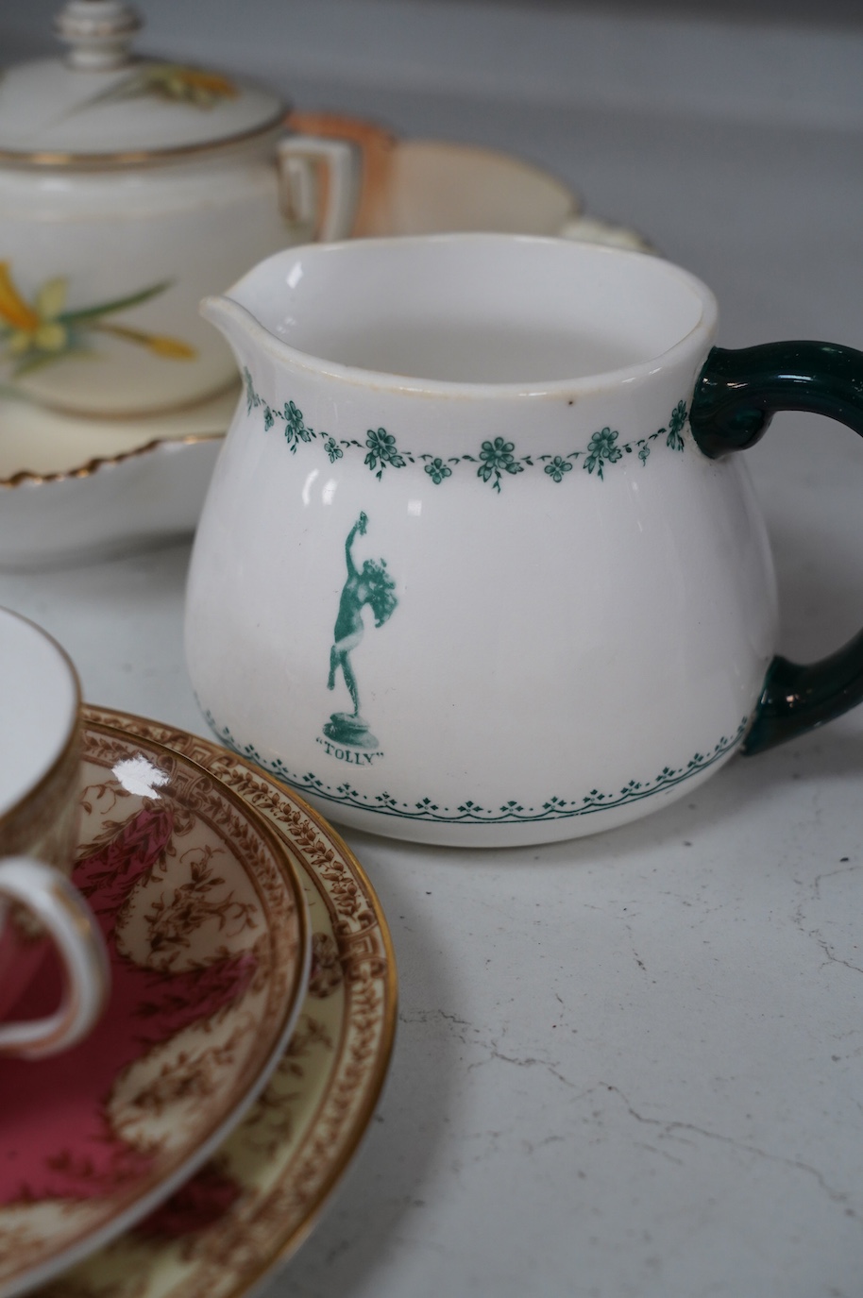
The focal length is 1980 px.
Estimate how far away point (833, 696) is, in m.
0.348
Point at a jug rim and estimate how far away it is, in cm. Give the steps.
Location: (457, 387)
Edge pixels: (200, 309), (714, 328)
Size in the image = √((714 − 200)² + (328 − 309)²) = 514 px
Real size ≈ 8.2 cm
Distance from the camera = focal length × real size / size in the image = 1980 × 8.2 / 514 = 31.6 cm
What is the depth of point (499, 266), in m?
0.368
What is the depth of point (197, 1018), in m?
0.286
